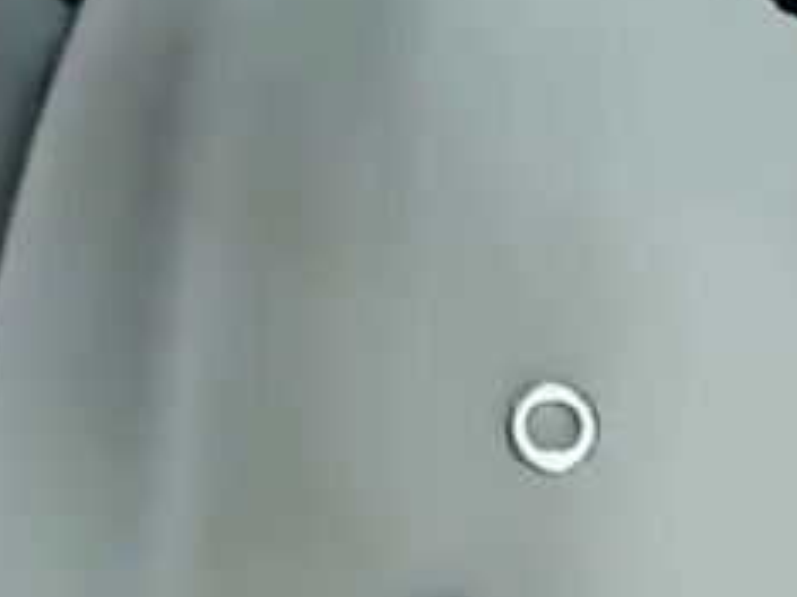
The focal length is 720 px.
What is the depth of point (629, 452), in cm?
14.7
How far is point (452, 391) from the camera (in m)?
0.154
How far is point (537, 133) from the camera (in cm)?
17.4
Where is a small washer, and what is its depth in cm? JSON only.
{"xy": [551, 456], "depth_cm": 14.7}
